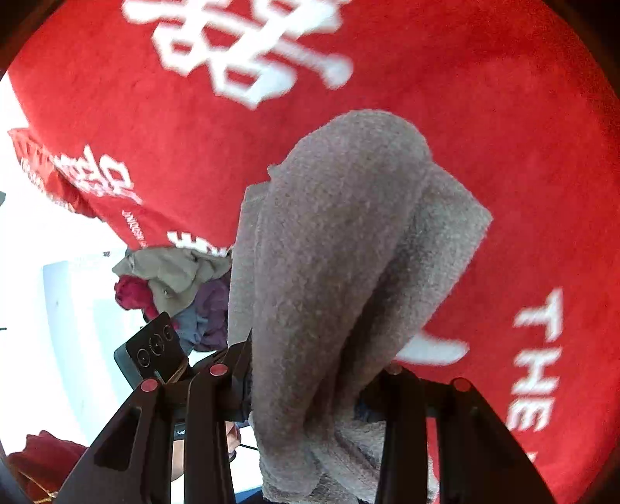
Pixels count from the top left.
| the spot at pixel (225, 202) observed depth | 41.2 centimeters |
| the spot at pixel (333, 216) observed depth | 6.1 centimeters |
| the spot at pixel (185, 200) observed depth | 41.4 centimeters |
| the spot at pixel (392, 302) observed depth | 7.3 centimeters |
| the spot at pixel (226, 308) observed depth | 91.2 centimeters |
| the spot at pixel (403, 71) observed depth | 12.5 centimeters |
